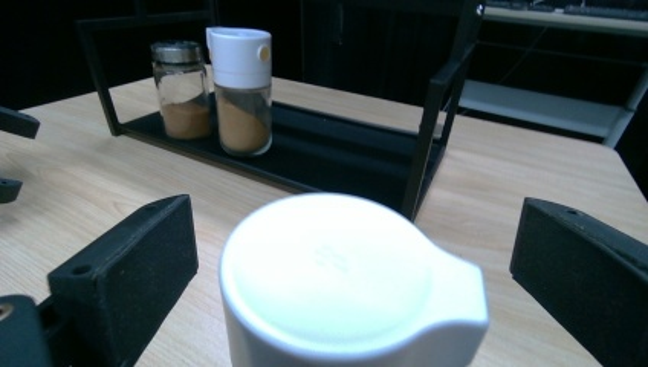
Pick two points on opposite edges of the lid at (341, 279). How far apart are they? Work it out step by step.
Actual span: about 6.0 cm
Edge pixels: (219, 279), (482, 279)
Span in pixels = 482 - 219 = 263 px
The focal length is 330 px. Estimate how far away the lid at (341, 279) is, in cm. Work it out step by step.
Depth = focal length * actual span / span in pixels = 330 * 6.0 / 263 = 7.5 cm
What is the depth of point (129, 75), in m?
1.064
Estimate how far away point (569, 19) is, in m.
1.202
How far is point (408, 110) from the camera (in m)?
0.547
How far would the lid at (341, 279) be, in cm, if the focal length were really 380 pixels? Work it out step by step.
Depth = focal length * actual span / span in pixels = 380 * 6.0 / 263 = 8.7 cm
